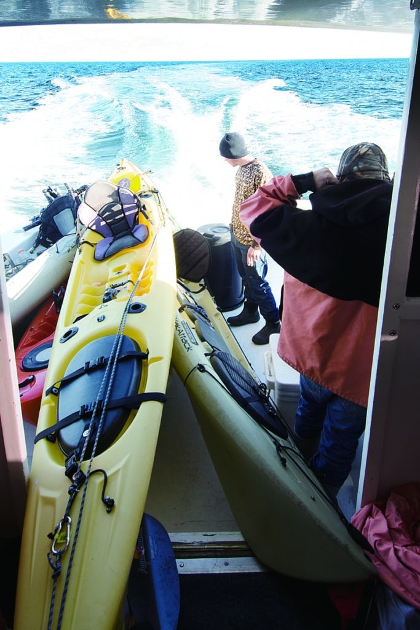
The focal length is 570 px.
how long is the man wearing gray beanie at pixel (247, 243)
Answer in a sentence. The maximum extent of the man wearing gray beanie at pixel (247, 243) is roughly 145 cm.
How long is the salmon colored jacket at pixel (308, 307), as best you can tell? Answer in a sentence. Taking its longest dimension, the salmon colored jacket at pixel (308, 307) measures about 90 cm.
How far apart, point to point, are the salmon colored jacket at pixel (308, 307) and the man wearing gray beanie at pixel (247, 243)? Answer in a sentence. From the salmon colored jacket at pixel (308, 307) to the man wearing gray beanie at pixel (247, 243) it is 165 cm.
